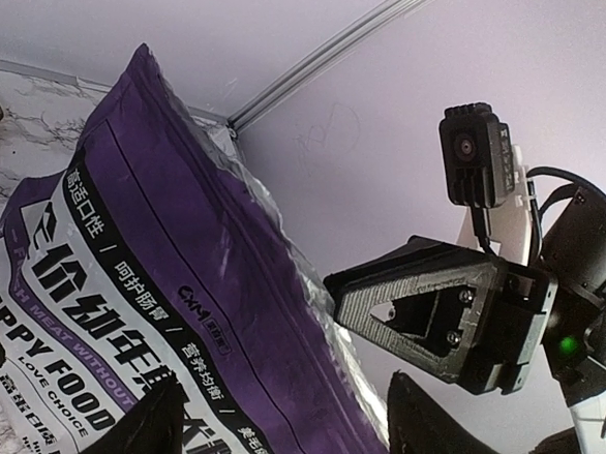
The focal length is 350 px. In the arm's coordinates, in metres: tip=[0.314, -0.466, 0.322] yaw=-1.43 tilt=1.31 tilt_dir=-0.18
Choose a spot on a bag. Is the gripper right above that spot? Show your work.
Bag: at (141, 268)
Spot straight below the gripper: (90, 412)
Gap right in the image ~ -0.024 m (measured in the arm's xy plane; from this camera angle, the point appears right of the landing spot)
Gap up in the image ~ 0.061 m
Image right, in the arm's axes = (cos(yaw), sin(yaw)) = (cos(-1.43), sin(-1.43)) = (0.140, -0.990)
Image up, in the arm's axes = (-sin(yaw), cos(yaw)) = (0.990, 0.140)
Move = gap right * image right + gap up * image up = -0.024 * (0.140, -0.990) + 0.061 * (0.990, 0.140) = (0.057, 0.032) m
Target = tip + move = (0.314, -0.466) + (0.057, 0.032) = (0.371, -0.434) m
Length of the move = sqrt(0.057**2 + 0.032**2) = 0.065 m
Lined up (within 0.02 m)? 0.065 >= 0.02, so no
